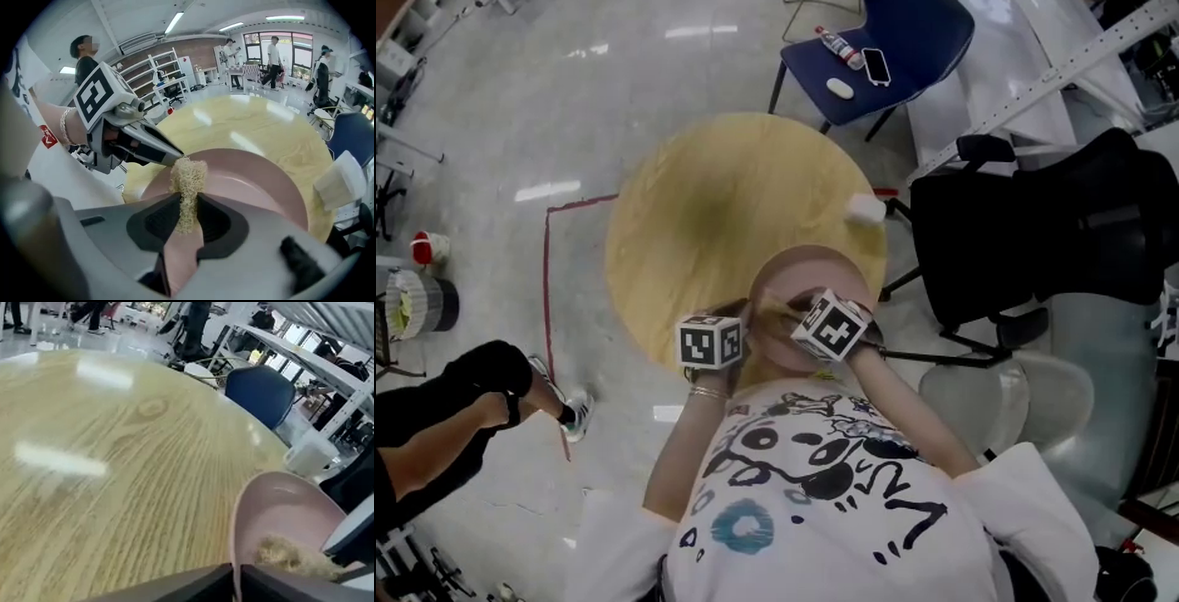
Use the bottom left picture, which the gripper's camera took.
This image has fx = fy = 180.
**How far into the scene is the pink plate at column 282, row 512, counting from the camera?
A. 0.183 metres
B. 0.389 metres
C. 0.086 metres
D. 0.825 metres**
A

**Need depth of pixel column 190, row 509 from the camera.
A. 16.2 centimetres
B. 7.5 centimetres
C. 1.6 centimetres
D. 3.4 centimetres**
A

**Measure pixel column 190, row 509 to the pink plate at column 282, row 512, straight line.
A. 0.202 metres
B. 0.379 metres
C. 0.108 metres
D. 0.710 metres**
C

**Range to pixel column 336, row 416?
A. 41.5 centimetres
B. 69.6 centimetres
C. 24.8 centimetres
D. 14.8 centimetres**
B

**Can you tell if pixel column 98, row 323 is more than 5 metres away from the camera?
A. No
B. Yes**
A

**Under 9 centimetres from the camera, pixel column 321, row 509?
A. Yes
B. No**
B

